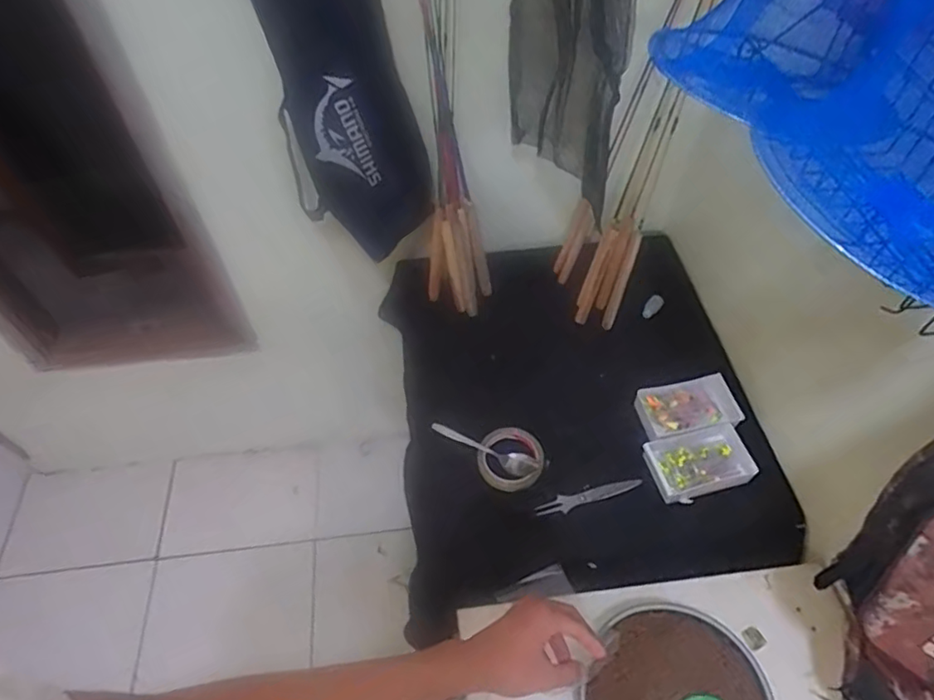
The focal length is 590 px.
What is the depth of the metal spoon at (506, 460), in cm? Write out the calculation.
Edge pixels: (431, 427), (536, 469)
Physical size parallel to the image plane: about 16.8 cm
Apparent size = sqrt((536 - 431)^2 + (469 - 427)^2) = 113 px
Distance from the camera = focal length * physical size / apparent size = 590 * 16.8 / 113 = 87.7 cm
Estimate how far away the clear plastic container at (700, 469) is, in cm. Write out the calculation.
Edge pixels: (653, 478), (746, 446)
Physical size parallel to the image plane: about 14.4 cm
Apparent size = sqrt((746 - 653)^2 + (478 - 446)^2) = 98 px
Distance from the camera = focal length * physical size / apparent size = 590 * 14.4 / 98 = 86.7 cm
